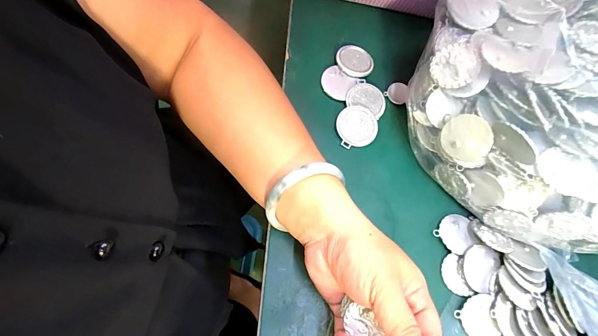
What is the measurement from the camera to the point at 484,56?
25.5 centimetres

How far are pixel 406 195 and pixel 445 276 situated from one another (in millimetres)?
78

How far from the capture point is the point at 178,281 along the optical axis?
0.896ft

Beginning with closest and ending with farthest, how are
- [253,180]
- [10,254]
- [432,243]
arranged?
[10,254] → [253,180] → [432,243]

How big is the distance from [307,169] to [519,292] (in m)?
0.209

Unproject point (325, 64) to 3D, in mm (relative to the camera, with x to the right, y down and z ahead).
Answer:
(27, -107, 342)

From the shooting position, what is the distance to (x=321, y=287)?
0.244 meters

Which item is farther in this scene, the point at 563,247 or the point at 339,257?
the point at 563,247

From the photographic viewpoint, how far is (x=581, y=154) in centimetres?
23.8

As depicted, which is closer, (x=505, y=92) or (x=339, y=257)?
(x=339, y=257)

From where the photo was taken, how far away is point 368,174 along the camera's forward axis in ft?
1.032

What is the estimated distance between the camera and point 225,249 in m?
0.336

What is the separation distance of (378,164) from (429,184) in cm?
5.2

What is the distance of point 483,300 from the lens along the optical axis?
10.87 inches

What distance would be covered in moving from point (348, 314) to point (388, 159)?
0.151 meters

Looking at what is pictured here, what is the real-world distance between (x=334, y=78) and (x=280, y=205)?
0.157m

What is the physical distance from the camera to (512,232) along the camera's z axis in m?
0.296

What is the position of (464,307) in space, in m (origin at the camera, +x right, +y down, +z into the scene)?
(0.140, 0.118, 0.278)

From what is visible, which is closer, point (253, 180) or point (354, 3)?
point (253, 180)

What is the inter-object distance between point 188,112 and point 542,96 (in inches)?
10.87

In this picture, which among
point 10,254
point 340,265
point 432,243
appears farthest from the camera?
point 432,243

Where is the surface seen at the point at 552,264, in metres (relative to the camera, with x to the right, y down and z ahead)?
(0.215, 0.082, 0.280)

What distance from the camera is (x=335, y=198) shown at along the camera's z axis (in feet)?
0.795
